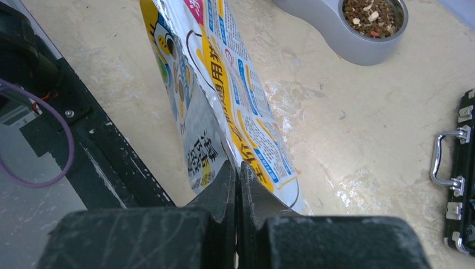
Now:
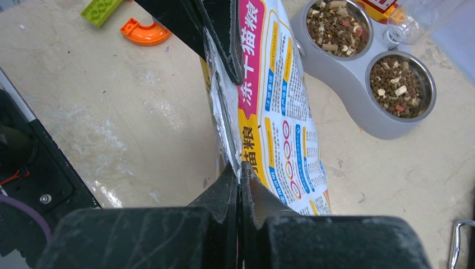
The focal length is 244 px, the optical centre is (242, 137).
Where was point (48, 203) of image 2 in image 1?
[71, 117]
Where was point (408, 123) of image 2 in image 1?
[383, 42]
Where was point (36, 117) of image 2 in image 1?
[62, 56]
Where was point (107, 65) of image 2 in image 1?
[118, 15]
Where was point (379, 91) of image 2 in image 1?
[354, 20]
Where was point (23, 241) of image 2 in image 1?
[53, 146]
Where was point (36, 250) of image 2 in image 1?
[63, 153]
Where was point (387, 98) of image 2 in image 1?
[362, 26]
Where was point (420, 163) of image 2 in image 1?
[400, 86]
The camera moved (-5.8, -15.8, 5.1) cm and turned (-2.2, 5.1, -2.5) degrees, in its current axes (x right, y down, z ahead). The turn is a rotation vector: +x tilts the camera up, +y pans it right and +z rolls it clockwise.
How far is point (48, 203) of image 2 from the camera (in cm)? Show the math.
In image 1: (71, 117)
Lens distortion: small
With the camera's turn undone = (71, 117) rotated by (2.2, -5.1, 2.5) degrees = (37, 97)
Disparity in y = 97 - 203 = -106 px
Pixels from centre = 97 - 137 = -40 px
Depth = (focal length * move down - pixels from centre * move ahead) / disparity = (244 * (-15.8) - (-40) * 5.1) / (-106) = (-3855.2 - (-204)) / (-106) = -3651.2 / (-106) = 34.4 cm
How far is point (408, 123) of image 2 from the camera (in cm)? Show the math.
In image 1: (383, 42)
Lens distortion: small
With the camera's turn undone = (383, 42) rotated by (2.2, -5.1, 2.5) degrees = (361, 41)
Disparity in y = 41 - 123 = -82 px
Pixels from centre = 41 - 137 = -96 px
Depth = (focal length * move down - pixels from centre * move ahead) / disparity = (244 * (-15.8) - (-96) * 5.1) / (-82) = (-3855.2 - (-489.6)) / (-82) = -3365.6 / (-82) = 41.0 cm
